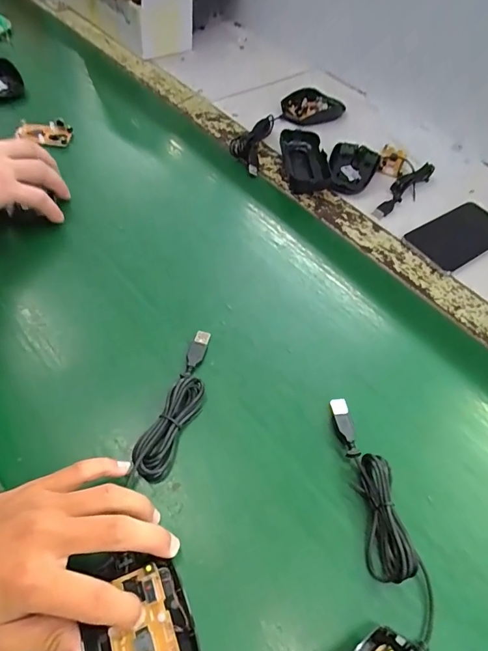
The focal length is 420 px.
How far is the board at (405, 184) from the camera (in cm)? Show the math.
Endpoints: (372, 214), (433, 166)
Real span ≈ 10.1 cm
Apparent span = √((433 − 372)² + (214 − 166)²) = 78 px
Distance from the camera = focal length × real span ÷ apparent span = 420 × 10.1 ÷ 78 = 54.4 cm
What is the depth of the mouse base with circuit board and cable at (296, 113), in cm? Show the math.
Endpoints: (238, 159), (328, 96)
Real span ≈ 15.6 cm
Apparent span = √((328 − 238)² + (159 − 96)²) = 110 px
Distance from the camera = focal length × real span ÷ apparent span = 420 × 15.6 ÷ 110 = 59.6 cm
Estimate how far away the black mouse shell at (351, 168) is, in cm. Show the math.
Endpoints: (328, 163), (379, 163)
Real span ≈ 6.8 cm
Apparent span = 379 − 328 = 51 px
Distance from the camera = focal length × real span ÷ apparent span = 420 × 6.8 ÷ 51 = 56.0 cm
